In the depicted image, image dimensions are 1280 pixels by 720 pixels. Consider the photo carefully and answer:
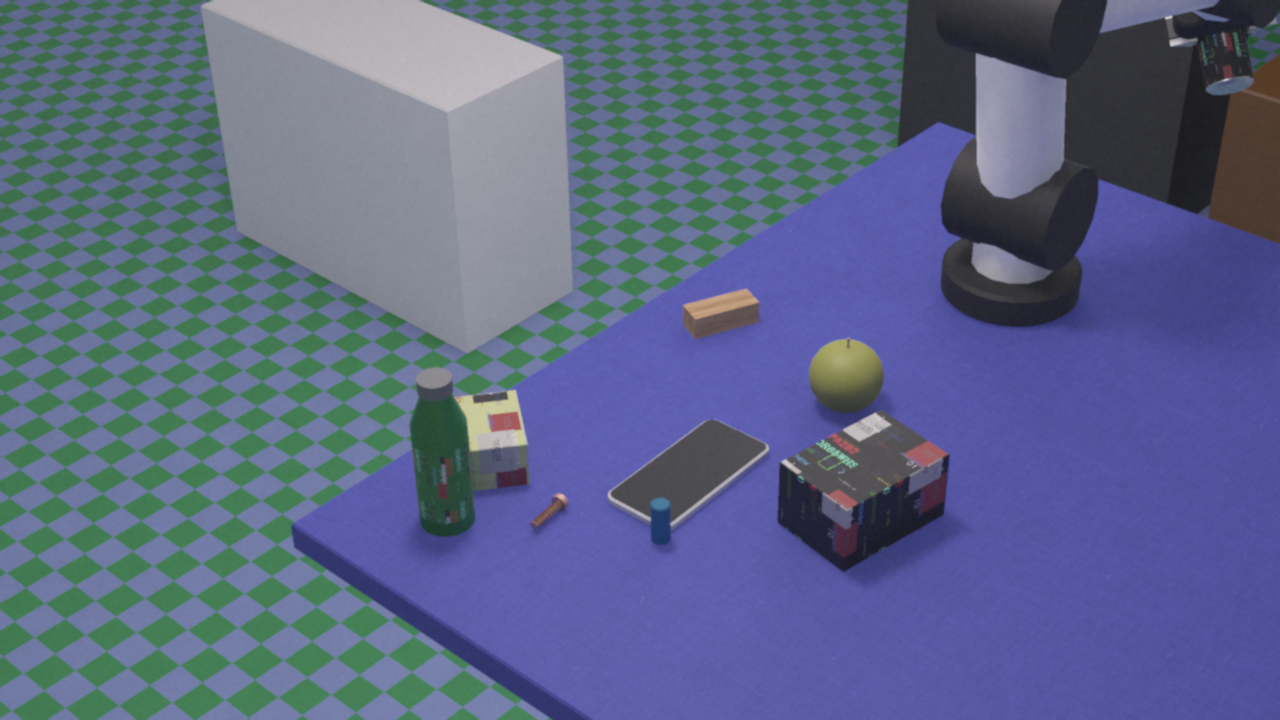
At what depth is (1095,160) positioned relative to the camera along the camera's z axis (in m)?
3.54

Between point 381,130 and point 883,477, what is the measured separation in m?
1.79

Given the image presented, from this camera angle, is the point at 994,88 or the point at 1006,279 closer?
the point at 994,88

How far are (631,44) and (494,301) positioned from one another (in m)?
1.25

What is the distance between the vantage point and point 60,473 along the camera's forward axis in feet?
9.84

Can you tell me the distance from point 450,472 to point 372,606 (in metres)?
1.23

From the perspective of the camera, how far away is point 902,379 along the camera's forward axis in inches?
69.66

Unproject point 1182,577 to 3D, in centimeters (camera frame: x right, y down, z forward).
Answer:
(45.1, 18.1, 153.0)

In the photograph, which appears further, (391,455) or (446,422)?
(391,455)

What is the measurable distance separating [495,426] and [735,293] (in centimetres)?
33.6

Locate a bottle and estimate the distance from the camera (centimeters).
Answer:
(441, 457), 153.8 centimeters

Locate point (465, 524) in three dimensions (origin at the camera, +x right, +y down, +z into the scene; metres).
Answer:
(-0.151, 0.142, 1.589)

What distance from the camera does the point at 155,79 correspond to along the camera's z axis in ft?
13.77

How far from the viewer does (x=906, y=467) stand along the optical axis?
1.55 metres

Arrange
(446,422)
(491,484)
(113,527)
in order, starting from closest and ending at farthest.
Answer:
(446,422) → (491,484) → (113,527)

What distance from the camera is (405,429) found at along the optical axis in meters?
3.08

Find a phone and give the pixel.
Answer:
(690,472)

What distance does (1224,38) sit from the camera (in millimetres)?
2076

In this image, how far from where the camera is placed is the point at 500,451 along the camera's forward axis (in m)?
1.62
